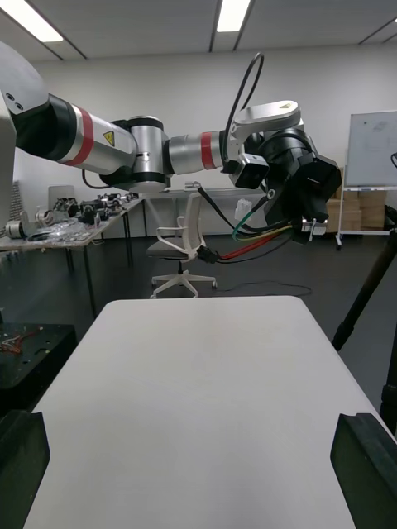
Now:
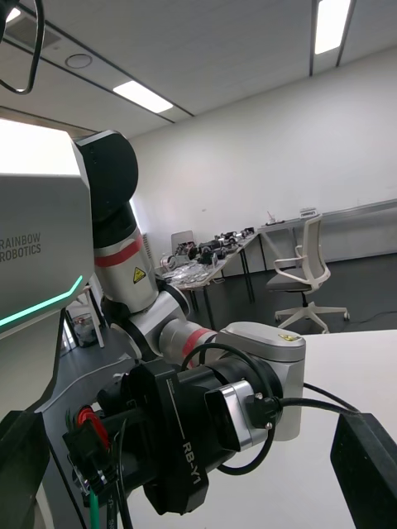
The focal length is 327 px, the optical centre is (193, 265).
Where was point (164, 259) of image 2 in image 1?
[40, 213]
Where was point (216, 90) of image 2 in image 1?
[114, 37]
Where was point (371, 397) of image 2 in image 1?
[232, 348]
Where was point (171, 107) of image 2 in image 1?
[61, 40]
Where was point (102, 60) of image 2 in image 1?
out of view
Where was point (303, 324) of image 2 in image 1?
[177, 290]
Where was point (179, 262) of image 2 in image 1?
[58, 218]
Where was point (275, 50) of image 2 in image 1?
[181, 14]
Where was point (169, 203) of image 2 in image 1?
hidden
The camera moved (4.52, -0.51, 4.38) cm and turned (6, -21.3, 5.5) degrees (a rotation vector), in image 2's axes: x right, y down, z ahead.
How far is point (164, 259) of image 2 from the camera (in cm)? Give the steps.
Match in image 1: (40, 213)
Lens distortion: small
With the camera's turn undone = (40, 213) rotated by (-6, 21.3, -5.5) degrees = (170, 259)
Shift in x = 170 − 164 = 6 px, too small to triangulate
Estimated depth ≈ 309.0 cm
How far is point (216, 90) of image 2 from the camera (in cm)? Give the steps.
Match in image 1: (114, 37)
Lens distortion: too large to triangulate
Estimated depth ≈ 400.5 cm
